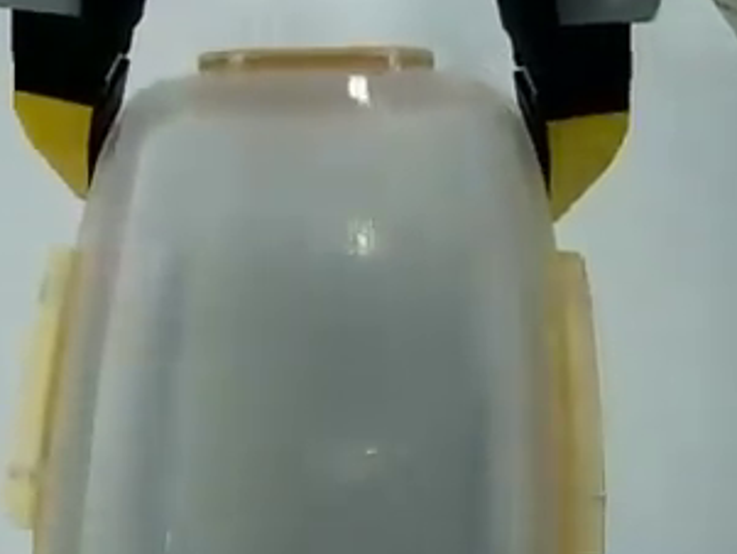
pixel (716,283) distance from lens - 19.0cm.
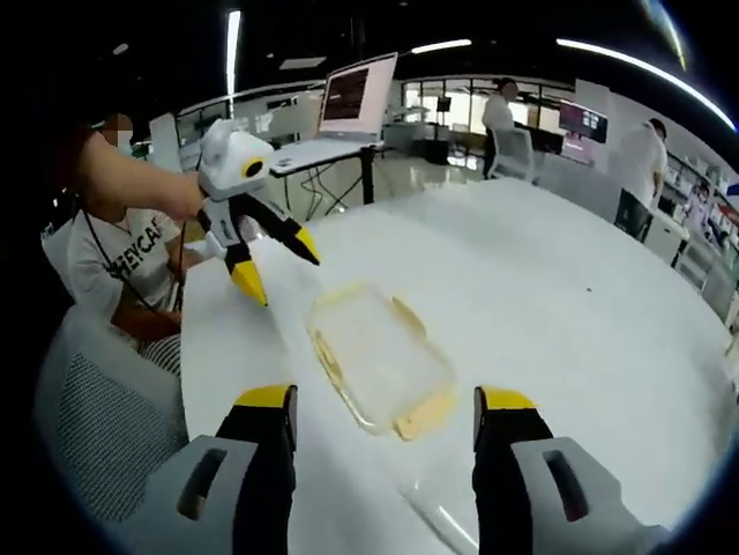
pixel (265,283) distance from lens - 35.2cm.
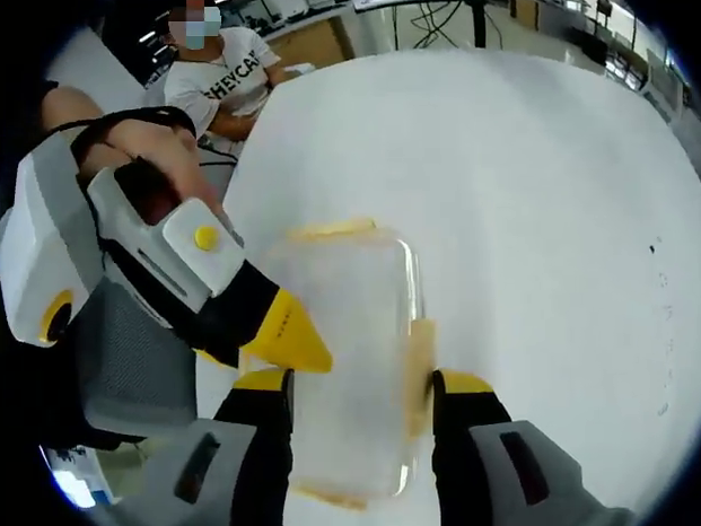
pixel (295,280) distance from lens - 23.0cm.
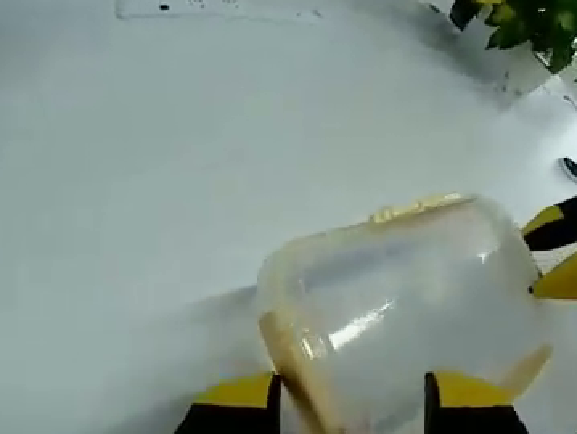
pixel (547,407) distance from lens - 20.8cm.
